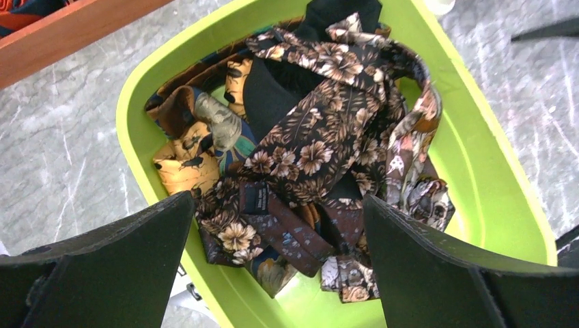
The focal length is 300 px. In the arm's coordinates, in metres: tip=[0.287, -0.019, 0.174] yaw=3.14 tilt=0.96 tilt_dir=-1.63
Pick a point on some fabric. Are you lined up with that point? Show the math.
Fabric: pixel (24, 14)
Spot straight below the gripper: (272, 195)
Error right in the picture ≈ -0.209 m
Error up in the picture ≈ 0.150 m
Picture right, in the arm's axes = (cos(yaw), sin(yaw)) = (cos(3.14), sin(3.14)) = (-1.000, 0.002)
Picture up, in the arm's axes = (-sin(yaw), cos(yaw)) = (-0.002, -1.000)
Move = error right · picture right + error up · picture up = -0.209 · (-1.000, 0.002) + 0.150 · (-0.002, -1.000) = (0.209, -0.150) m
Target = tip + move = (0.287, -0.019) + (0.209, -0.150) = (0.496, -0.169) m
Length of the move = √(0.209² + (-0.150)²) = 0.257 m
Lined up (within 0.02 m)? 0.257 ≥ 0.02, so no
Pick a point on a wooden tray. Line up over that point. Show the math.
Wooden tray: pixel (91, 18)
Spot straight below the gripper: (272, 195)
Error right in the picture ≈ -0.169 m
Error up in the picture ≈ 0.160 m
Picture right, in the arm's axes = (cos(yaw), sin(yaw)) = (cos(3.14), sin(3.14)) = (-1.000, 0.002)
Picture up, in the arm's axes = (-sin(yaw), cos(yaw)) = (-0.002, -1.000)
Move = error right · picture right + error up · picture up = -0.169 · (-1.000, 0.002) + 0.160 · (-0.002, -1.000) = (0.169, -0.160) m
Target = tip + move = (0.287, -0.019) + (0.169, -0.160) = (0.456, -0.179) m
Length of the move = √(0.169² + (-0.160)²) = 0.233 m
Lined up before moving (within 0.02 m)? 0.233 ≥ 0.02, so no
